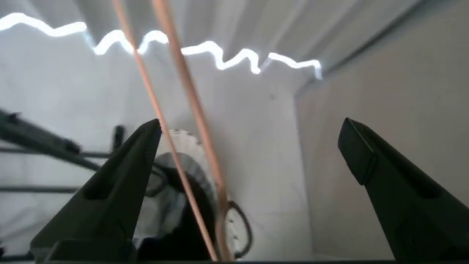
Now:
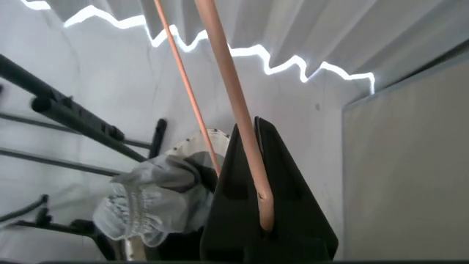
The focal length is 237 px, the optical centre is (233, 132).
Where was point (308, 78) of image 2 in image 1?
[260, 70]
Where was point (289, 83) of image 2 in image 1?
[242, 76]
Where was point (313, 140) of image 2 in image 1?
[271, 128]
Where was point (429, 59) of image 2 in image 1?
[361, 43]
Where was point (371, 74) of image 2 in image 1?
[315, 61]
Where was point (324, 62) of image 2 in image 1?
[272, 53]
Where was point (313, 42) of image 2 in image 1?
[260, 35]
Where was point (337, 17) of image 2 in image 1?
[279, 10]
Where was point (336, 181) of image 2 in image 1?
[297, 163]
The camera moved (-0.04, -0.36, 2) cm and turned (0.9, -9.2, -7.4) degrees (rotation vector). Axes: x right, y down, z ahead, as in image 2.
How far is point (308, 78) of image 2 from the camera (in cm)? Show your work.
In image 1: (260, 70)
Lens distortion: small
With the camera's turn undone = (260, 70) rotated by (-0.9, 9.2, 7.4) degrees = (307, 78)
Disparity in x = 307 − 308 = -1 px, too small to triangulate
Depth by eye ≈ 121.5 cm
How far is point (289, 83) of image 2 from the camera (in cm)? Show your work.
In image 1: (242, 76)
Lens distortion: small
With the camera's turn undone = (242, 76) rotated by (-0.9, 9.2, 7.4) degrees = (288, 83)
Disparity in x = 288 − 289 = -1 px, too small to triangulate
Depth by eye ≈ 119.7 cm
